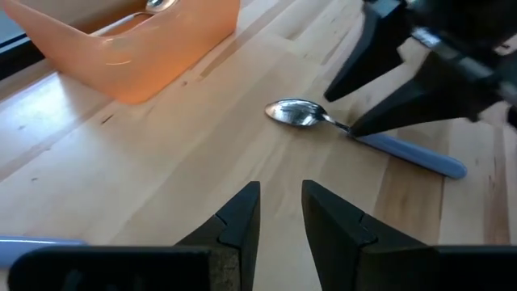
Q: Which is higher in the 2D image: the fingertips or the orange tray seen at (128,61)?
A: the orange tray seen at (128,61)
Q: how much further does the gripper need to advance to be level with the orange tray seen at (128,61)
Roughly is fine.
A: ~100mm
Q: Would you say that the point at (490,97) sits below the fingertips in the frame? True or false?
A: false
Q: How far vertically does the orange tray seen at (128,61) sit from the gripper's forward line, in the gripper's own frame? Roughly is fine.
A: 50mm up
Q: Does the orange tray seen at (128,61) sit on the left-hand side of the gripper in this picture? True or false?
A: true
